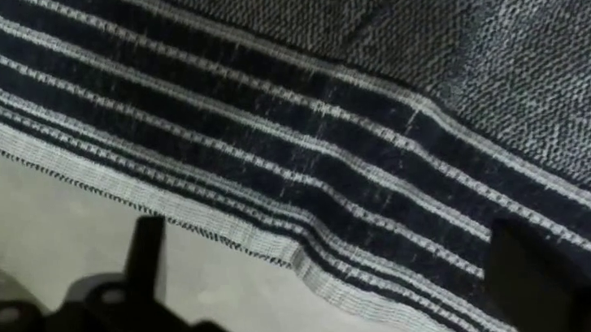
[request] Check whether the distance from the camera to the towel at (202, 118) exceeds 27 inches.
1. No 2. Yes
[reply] 1
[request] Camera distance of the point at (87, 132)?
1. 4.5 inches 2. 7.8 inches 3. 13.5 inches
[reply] 3
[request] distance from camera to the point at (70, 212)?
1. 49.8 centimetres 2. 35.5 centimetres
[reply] 2
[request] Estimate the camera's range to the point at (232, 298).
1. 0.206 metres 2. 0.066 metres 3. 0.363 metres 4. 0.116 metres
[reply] 3
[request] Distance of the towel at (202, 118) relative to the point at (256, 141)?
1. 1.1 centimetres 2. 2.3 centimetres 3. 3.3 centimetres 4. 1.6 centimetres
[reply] 3
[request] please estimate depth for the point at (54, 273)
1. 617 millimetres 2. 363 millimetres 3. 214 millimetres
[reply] 2
